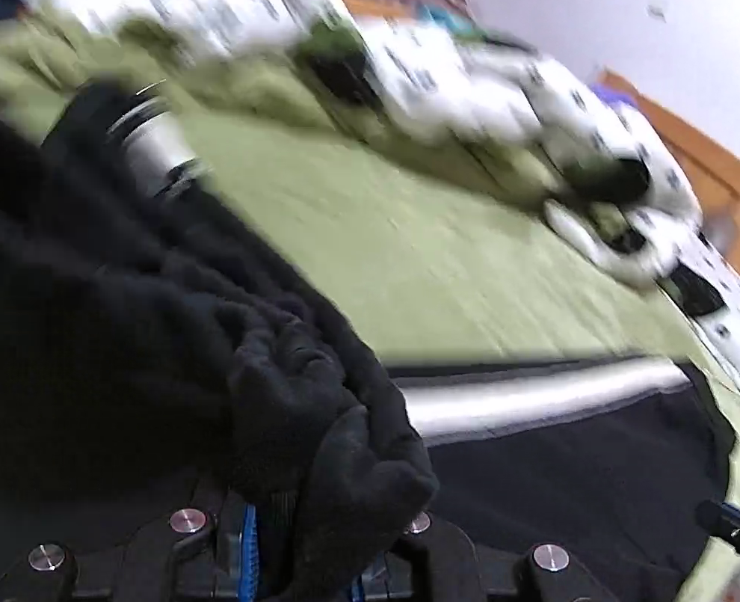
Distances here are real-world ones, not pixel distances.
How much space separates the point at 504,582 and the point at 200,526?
0.175ft

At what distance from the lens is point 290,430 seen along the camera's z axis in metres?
0.09

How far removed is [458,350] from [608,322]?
334 millimetres

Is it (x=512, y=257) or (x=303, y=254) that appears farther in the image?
(x=512, y=257)

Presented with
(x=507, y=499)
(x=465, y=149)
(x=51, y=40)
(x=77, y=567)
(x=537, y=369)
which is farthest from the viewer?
(x=465, y=149)

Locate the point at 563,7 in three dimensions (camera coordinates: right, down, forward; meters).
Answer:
(0.900, -1.264, 1.580)

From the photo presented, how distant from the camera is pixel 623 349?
58.0 cm

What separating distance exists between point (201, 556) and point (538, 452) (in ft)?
1.11

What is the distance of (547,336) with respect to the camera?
0.53m

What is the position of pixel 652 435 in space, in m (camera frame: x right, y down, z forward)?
(0.313, 0.139, 0.415)

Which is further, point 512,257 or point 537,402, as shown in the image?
point 512,257

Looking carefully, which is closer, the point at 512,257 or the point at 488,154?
the point at 512,257

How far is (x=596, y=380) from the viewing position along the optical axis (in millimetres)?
444

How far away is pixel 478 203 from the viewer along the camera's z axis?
78.7 centimetres

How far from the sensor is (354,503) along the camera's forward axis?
0.07m

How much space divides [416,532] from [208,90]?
77.1 cm

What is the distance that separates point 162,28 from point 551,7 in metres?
1.79

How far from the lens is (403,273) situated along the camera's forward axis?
512 millimetres

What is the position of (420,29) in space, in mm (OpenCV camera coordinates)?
(127, -570, 849)

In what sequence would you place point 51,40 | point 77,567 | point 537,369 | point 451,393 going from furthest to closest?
point 51,40 → point 537,369 → point 451,393 → point 77,567

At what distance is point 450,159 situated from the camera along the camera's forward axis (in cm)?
80.0

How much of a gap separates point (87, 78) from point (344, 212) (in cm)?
48.1

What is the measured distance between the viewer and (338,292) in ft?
1.45
